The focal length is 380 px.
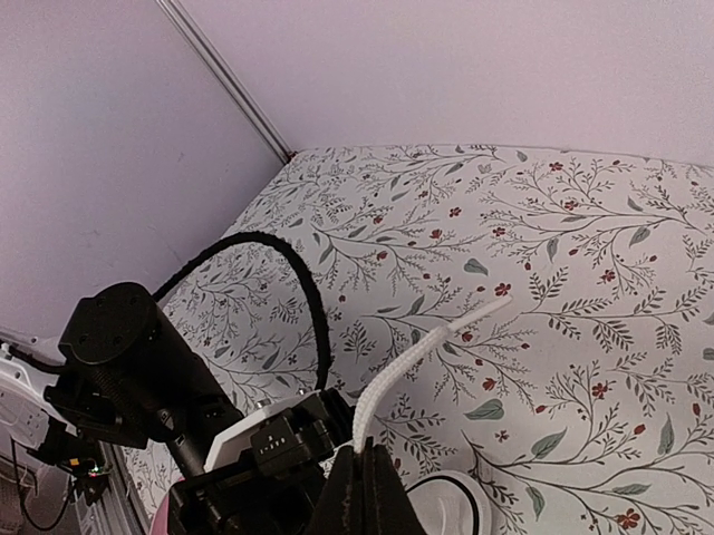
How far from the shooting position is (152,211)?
2.388ft

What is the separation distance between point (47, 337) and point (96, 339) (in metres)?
0.681

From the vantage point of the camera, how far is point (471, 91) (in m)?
0.467

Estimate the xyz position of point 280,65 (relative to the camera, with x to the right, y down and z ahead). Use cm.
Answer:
(-14.9, -38.2, 64.9)

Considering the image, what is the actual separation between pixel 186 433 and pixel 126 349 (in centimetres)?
7.1

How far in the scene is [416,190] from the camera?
0.537 metres

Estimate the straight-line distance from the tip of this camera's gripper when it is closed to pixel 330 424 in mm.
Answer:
47

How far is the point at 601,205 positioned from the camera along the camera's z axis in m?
0.354

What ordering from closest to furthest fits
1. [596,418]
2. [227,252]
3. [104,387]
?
[104,387] < [596,418] < [227,252]

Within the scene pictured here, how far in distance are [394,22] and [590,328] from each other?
440mm

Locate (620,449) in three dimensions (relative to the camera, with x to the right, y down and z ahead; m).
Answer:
(0.193, 0.136, 0.211)

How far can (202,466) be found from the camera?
0.607 feet

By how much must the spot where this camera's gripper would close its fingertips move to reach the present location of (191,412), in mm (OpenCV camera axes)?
(-104, 39, 114)

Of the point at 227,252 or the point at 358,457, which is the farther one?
the point at 227,252

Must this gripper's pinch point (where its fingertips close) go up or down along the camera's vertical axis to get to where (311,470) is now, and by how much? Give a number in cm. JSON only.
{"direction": "down", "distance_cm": 6.2}

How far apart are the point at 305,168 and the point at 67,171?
502mm

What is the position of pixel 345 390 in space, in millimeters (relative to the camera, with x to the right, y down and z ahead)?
(-14, 129, 377)

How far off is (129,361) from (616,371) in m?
0.336

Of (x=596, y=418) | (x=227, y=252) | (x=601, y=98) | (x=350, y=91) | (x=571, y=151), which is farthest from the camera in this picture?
(x=227, y=252)

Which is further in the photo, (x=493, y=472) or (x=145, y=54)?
(x=145, y=54)

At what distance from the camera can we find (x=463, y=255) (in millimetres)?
415

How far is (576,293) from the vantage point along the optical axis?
31.3cm

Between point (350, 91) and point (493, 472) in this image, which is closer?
point (493, 472)

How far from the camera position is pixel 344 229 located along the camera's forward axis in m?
0.563

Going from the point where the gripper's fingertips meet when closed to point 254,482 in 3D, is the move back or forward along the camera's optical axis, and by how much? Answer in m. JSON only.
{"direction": "forward", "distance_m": 0.078}

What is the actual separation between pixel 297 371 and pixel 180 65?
0.695 meters

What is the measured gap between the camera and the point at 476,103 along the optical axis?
1.564 feet
